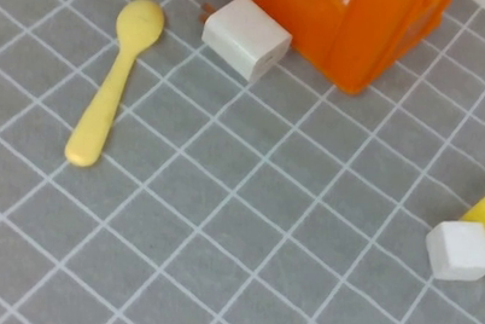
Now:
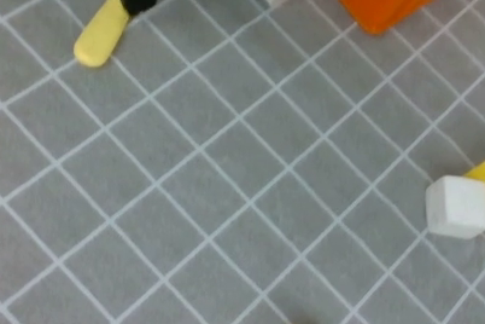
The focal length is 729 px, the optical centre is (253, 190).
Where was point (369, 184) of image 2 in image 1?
[369, 240]
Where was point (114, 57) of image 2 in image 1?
[104, 153]
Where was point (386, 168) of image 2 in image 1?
[384, 222]
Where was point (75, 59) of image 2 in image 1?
[67, 161]
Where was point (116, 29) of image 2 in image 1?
[104, 126]
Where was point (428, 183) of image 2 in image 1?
[427, 230]
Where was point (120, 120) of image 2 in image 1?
[117, 213]
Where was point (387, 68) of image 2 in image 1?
[371, 124]
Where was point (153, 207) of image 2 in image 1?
[159, 293]
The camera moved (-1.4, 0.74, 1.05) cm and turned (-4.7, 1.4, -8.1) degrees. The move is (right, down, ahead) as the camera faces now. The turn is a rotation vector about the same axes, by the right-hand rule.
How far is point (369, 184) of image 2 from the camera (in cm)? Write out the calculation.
Same point in image 1: (369, 240)
Lens distortion: small
Without the rotation = (369, 240) rotated by (4.7, -1.4, 8.1) degrees = (347, 195)
Parallax in x = 347 - 369 = -22 px
Pixels from centre = 347 - 253 = 94 px
Depth = (focal length × move right - pixels from centre × move ahead) / parallax = (729 × (-1.4) - 94 × 1.05) / (-22) = (-1020.6 - 98.7) / (-22) = -1119.3 / (-22) = 50.9 cm
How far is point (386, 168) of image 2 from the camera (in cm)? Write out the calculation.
Same point in image 1: (384, 222)
Lens distortion: small
Without the rotation = (384, 222) rotated by (4.7, -1.4, 8.1) degrees = (364, 179)
Parallax in x = 364 - 386 = -22 px
Pixels from centre = 364 - 253 = 111 px
Depth = (focal length × move right - pixels from centre × move ahead) / parallax = (729 × (-1.4) - 111 × 1.05) / (-22) = (-1020.6 - 116.55) / (-22) = -1137.15 / (-22) = 51.7 cm
